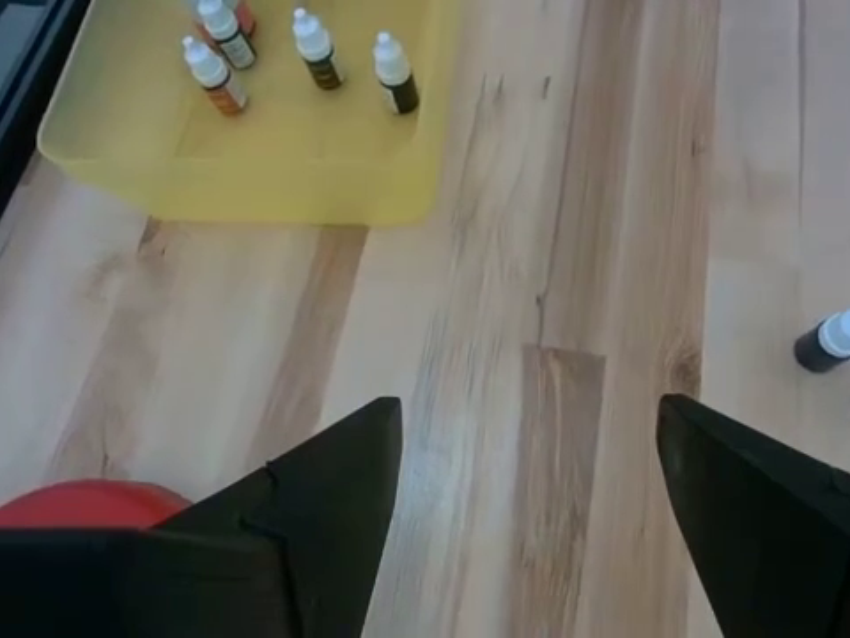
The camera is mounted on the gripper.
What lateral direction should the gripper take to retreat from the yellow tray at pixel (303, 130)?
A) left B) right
B
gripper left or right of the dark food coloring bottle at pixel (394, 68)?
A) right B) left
A
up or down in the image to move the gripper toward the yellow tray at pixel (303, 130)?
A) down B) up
B
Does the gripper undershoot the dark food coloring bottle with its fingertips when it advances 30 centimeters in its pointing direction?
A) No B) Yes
A
